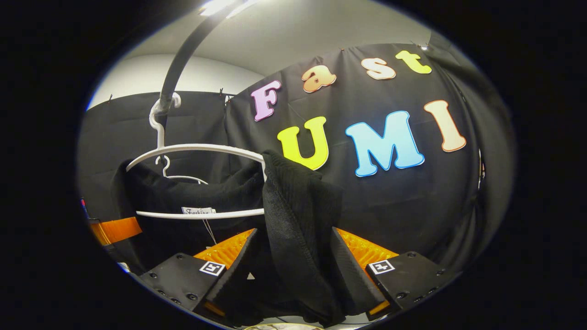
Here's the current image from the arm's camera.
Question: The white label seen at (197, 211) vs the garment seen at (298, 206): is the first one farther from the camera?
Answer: Yes

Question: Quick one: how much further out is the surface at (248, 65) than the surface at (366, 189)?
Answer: 1.523 meters

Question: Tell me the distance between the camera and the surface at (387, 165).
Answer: 0.600 meters

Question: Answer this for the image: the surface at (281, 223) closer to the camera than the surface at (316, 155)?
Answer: Yes

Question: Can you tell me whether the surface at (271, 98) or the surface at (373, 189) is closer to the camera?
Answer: The surface at (373, 189)

